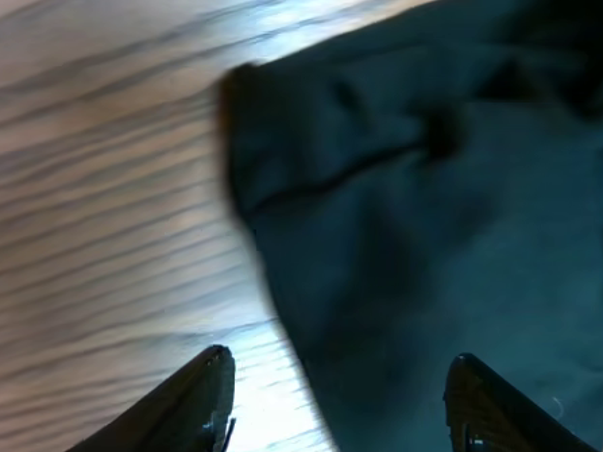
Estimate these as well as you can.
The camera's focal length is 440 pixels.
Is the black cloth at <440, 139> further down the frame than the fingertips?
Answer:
No.
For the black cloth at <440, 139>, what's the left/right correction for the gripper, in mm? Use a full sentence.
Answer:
Compared with the fingertips, the black cloth at <440, 139> sits off to the side by 37 millimetres to the right.
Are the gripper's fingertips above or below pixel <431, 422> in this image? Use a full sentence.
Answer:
In the image, the gripper's fingertips are above pixel <431, 422>.
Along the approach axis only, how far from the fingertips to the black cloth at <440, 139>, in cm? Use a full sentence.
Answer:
For the fingertips to be even with the black cloth at <440, 139>, the arm must advance 9.2 centimetres.
